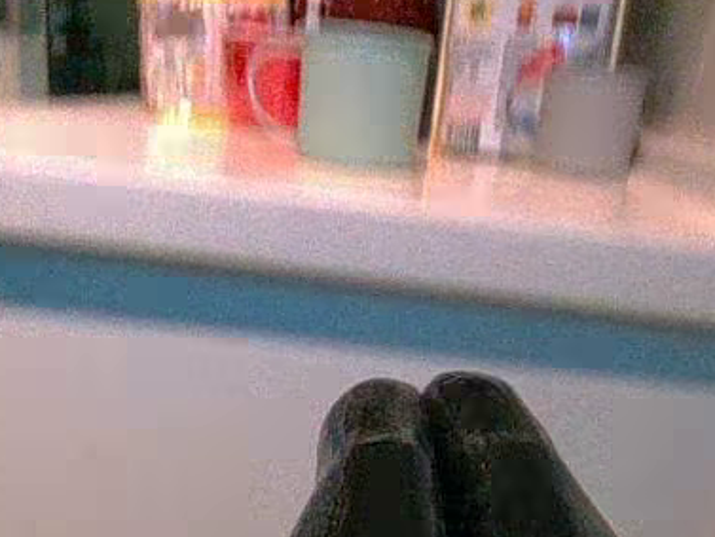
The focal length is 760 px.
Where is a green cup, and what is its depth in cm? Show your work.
Pixel: (346, 126)
Endpoints: (302, 85), (422, 103)
Apparent size = √((422 - 302)² + (103 - 85)²) = 121 px
Real size ≈ 8.0 cm
Distance from the camera = focal length · real size / apparent size = 760 · 8.0 / 121 = 50.2 cm
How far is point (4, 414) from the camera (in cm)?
43.0
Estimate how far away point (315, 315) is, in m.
0.391
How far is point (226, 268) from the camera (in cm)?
38.0
